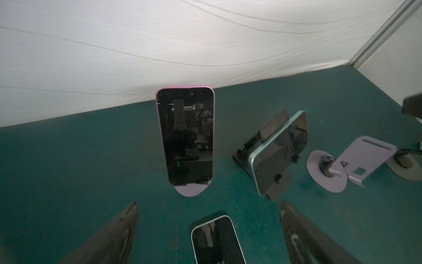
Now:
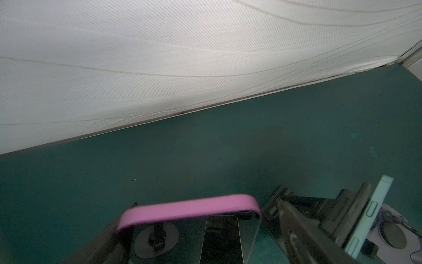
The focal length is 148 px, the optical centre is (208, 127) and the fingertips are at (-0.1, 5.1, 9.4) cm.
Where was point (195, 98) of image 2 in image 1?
[191, 82]
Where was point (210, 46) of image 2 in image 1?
[200, 42]
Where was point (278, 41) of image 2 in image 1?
[245, 41]
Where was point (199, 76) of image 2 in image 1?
[194, 64]
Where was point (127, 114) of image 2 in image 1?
[142, 92]
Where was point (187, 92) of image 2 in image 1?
[186, 77]
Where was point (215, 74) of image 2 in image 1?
[205, 63]
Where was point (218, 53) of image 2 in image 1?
[205, 47]
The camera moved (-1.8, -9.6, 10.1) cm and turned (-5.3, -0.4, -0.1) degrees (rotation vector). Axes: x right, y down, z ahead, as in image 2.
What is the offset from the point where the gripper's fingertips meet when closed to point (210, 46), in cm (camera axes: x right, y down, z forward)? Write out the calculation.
Same point in image 1: (200, 42)
Lens distortion: small, but non-square pixels can throw off triangulation
Estimated depth ~ 20.4 cm
Right of the camera ~ 0.2 cm
Down from the camera ~ -10.4 cm
From the fingertips = (right, down, depth) - fingertips = (0.2, -10.4, 20.4) - (-0.1, 5.1, 9.4) = (0.3, -15.5, 11.0) cm
Between the fingers? no
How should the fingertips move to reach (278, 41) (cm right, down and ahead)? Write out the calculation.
Same point in image 1: (245, 41)
Lens distortion: small
With the camera's turn undone = (245, 41) rotated by (5.3, 0.4, 0.1) degrees = (249, 21)
Disparity in x = 249 - 278 = -29 px
Pixels from centre = 249 - 208 = 41 px
Depth = (focal length * move right - pixels from centre * move ahead) / disparity = (148 * (-1.8) - 41 * 10.1) / (-29) = (-266.4 - 414.1) / (-29) = -680.5 / (-29) = 23.5 cm
Right of the camera ~ 11.0 cm
Down from the camera ~ -12.8 cm
From the fingertips = (right, down, depth) - fingertips = (11.0, -12.8, 23.5) - (-0.1, 5.1, 9.4) = (11.1, -17.9, 14.1) cm
Between the fingers? no
